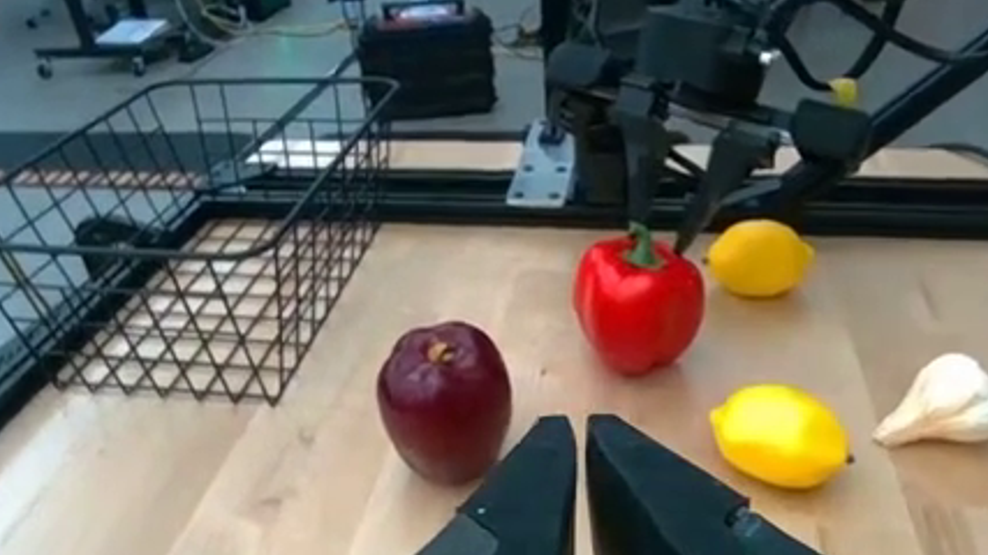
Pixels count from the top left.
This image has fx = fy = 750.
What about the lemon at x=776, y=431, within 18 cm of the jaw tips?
no
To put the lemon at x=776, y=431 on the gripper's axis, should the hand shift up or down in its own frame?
down
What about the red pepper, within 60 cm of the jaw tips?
yes
